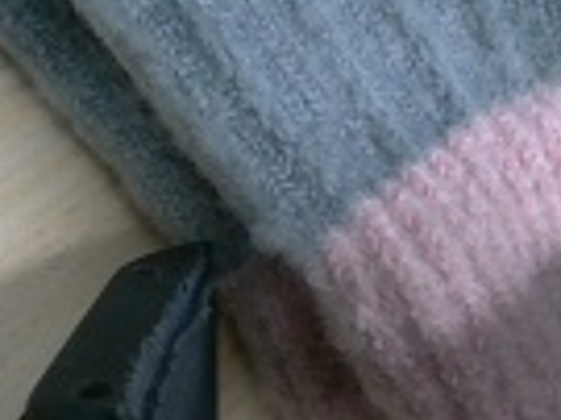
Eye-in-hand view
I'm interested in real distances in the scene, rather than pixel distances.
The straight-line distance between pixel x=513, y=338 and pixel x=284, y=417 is 29 mm.
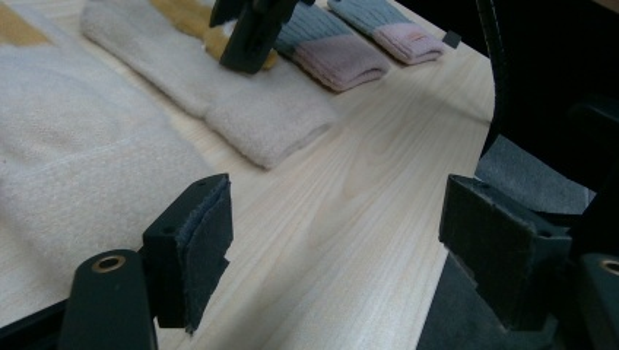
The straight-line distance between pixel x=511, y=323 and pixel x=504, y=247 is 17 mm.
